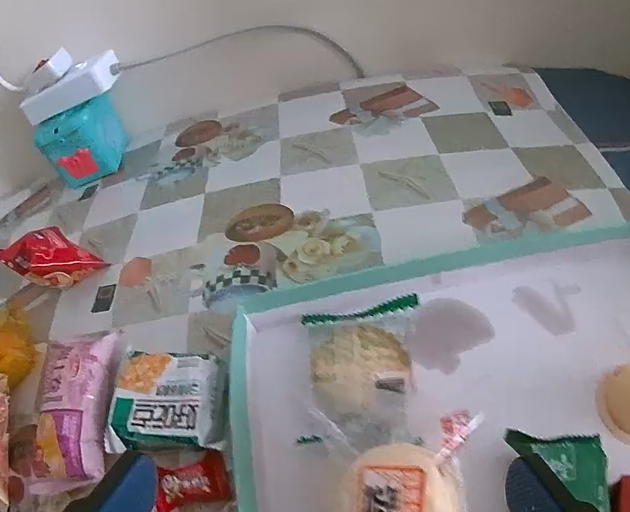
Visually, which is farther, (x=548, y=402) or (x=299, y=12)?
(x=299, y=12)

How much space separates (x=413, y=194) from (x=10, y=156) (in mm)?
502

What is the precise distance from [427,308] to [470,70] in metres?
0.30

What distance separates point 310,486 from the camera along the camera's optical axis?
183 millimetres

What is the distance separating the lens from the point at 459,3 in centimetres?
38.0

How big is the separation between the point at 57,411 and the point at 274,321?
0.468ft

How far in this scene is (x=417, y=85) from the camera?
40.1cm

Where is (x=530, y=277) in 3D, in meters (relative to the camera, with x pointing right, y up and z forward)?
(0.135, -0.009, 0.240)

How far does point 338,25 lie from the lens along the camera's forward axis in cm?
39.8

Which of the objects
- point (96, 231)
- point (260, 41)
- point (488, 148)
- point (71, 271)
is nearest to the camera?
point (71, 271)

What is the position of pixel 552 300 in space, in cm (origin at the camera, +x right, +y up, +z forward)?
(14.4, -2.2, 22.7)

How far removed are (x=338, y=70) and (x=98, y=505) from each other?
455mm

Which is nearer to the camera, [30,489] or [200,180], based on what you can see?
[30,489]

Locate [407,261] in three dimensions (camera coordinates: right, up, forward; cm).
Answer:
(5.1, -0.2, 22.9)

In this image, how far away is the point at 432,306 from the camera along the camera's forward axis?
238mm

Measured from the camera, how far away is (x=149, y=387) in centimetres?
21.1

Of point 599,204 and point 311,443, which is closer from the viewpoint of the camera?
point 311,443

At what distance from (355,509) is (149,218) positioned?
29.4 centimetres

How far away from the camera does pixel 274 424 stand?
20.9 centimetres

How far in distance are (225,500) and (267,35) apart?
0.42 meters

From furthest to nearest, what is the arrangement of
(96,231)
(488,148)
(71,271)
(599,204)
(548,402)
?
(96,231), (488,148), (71,271), (599,204), (548,402)

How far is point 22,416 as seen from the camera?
0.24 metres

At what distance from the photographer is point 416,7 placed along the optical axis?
0.39 m
